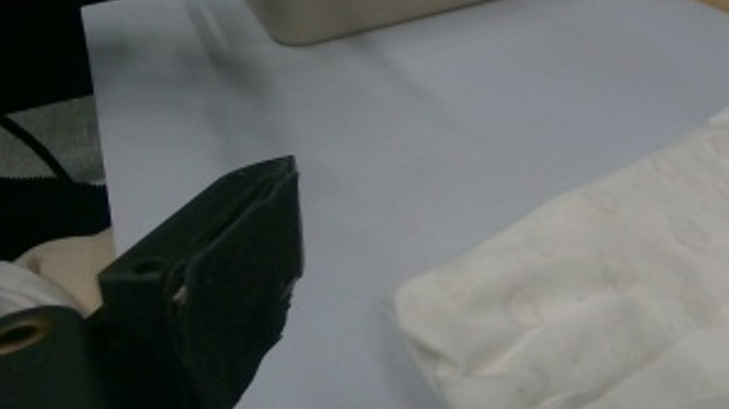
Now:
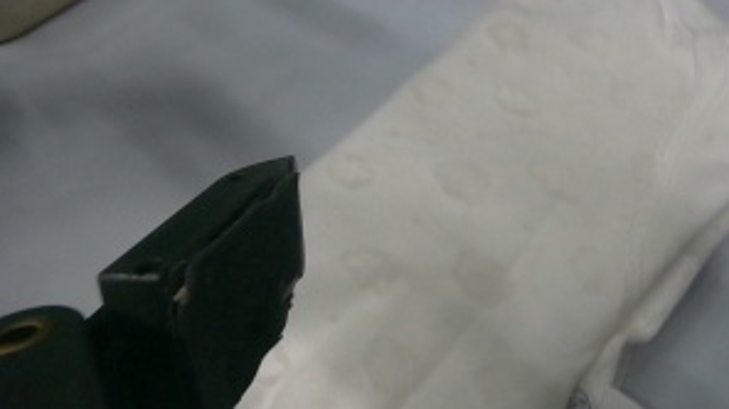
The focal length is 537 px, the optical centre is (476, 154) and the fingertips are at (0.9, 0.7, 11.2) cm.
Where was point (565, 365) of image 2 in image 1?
out of view
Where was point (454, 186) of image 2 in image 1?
[682, 235]
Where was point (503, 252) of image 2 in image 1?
[717, 293]
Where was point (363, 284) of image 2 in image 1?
[606, 281]
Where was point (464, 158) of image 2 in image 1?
[690, 219]
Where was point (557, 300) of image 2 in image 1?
out of view
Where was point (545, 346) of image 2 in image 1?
out of view
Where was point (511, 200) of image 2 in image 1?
[725, 258]
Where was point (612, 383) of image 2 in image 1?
out of view
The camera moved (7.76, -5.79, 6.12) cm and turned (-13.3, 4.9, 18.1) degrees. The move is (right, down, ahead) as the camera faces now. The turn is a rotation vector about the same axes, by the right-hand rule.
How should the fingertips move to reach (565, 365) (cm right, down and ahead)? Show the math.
Match in image 1: out of view, so can't triangulate
Estimated depth ≈ 15.1 cm
Right of the camera = (x - centre x) × depth / focal length = (565 - 476) × 15.1 / 537 = 2.5 cm
Down from the camera = (y - centre y) × depth / focal length = (365 - 154) × 15.1 / 537 = 5.9 cm
From the fingertips = (right, down, depth) - fingertips = (2.5, 5.9, 15.1) - (0.9, 0.7, 11.2) = (1.6, 5.2, 3.9) cm
Would the fingertips close on that exact spot? no
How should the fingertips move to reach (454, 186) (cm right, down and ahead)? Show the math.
Match in image 1: (682, 235)
Lens distortion: small
Without the rotation = (682, 235) rotated by (13.3, -4.9, -18.1) degrees = (627, 52)
Parallax in x = 627 - 454 = 173 px
Pixels from centre = 627 - 476 = 151 px
Depth = (focal length × move right - pixels from centre × move ahead) / parallax = (537 × 7.76 - 151 × 6.12) / 173 = (4167.12 - 924.12) / 173 = 3243 / 173 = 18.7 cm
Right of the camera = (x - centre x) × depth / focal length = (454 - 476) × 18.7 / 537 = -0.8 cm
Down from the camera = (y - centre y) × depth / focal length = (186 - 154) × 18.7 / 537 = 1.1 cm
From the fingertips = (right, down, depth) - fingertips = (-0.8, 1.1, 18.7) - (0.9, 0.7, 11.2) = (-1.7, 0.4, 7.5) cm
Would the fingertips close on that exact spot? no
